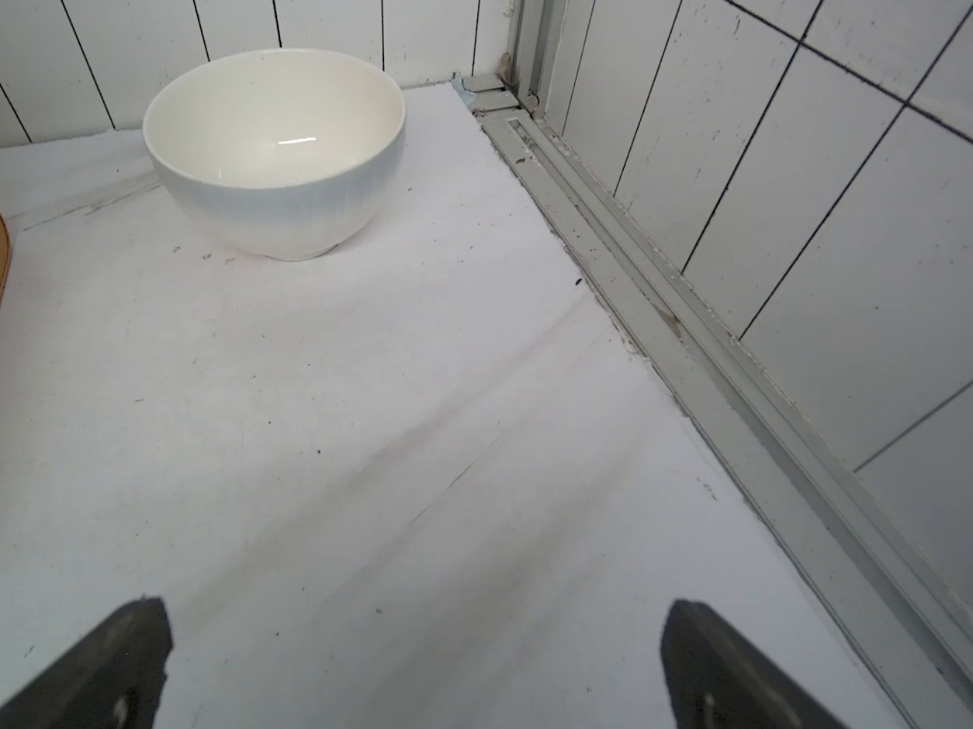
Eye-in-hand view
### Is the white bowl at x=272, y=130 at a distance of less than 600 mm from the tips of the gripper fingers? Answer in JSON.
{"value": true}

